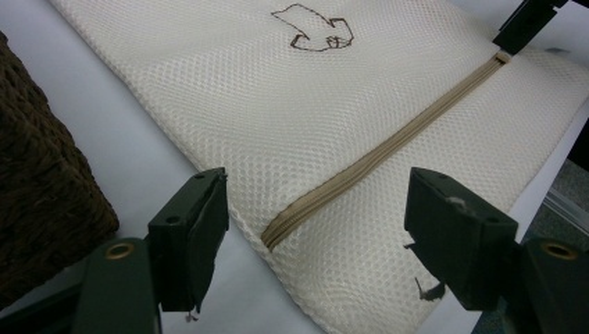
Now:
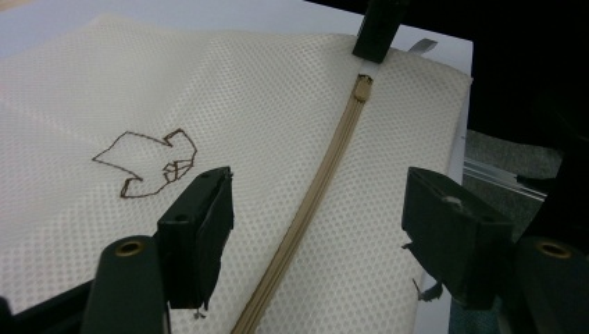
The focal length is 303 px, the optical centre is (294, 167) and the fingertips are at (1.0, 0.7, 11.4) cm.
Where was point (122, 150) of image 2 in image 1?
[294, 15]
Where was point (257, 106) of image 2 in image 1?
[410, 33]
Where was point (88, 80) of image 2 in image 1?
out of view
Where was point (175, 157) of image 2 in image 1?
[337, 35]
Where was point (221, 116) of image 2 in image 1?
[377, 27]
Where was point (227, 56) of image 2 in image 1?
out of view
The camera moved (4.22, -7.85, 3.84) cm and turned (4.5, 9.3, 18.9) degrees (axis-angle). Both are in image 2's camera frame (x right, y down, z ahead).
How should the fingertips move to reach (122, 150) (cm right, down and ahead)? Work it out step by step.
Same point in image 1: (294, 15)
Lens distortion: small
With the camera's turn undone = (294, 15) rotated by (-4.5, -9.3, -18.9) degrees = (201, 56)
Shift in y = 56 − 150 = -94 px
Pixels from centre = 56 − 167 = -111 px
Depth = (focal length × move down − pixels from centre × move ahead) / shift = (303 × (-7.85) − (-111) × 3.84) / (-94) = (-2378.55 − (-426.24)) / (-94) = -1952.31 / (-94) = 20.8 cm
Right of the camera = (x − centre x) × depth / focal length = (122 − 294) × 20.8 / 303 = -11.8 cm
Down from the camera = (y − centre y) × depth / focal length = (150 − 167) × 20.8 / 303 = -1.2 cm
Offset = (right, down, depth) − fingertips = (-11.8, -1.2, 20.8) − (1.0, 0.7, 11.4) = (-12.8, -1.9, 9.4) cm
Would the fingertips close on that exact spot? no
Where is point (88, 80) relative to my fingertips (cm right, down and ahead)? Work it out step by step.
Same point in image 1: out of view, so can't triangulate
Depth by eye ≈ 24.8 cm
Right of the camera ≈ -17.1 cm
Down from the camera ≈ -7.2 cm
Offset = (right, down, depth) − fingertips = (-17.1, -7.2, 24.8) − (1.0, 0.7, 11.4) = (-18.1, -7.9, 13.4) cm
Would the fingertips close on that exact spot? no
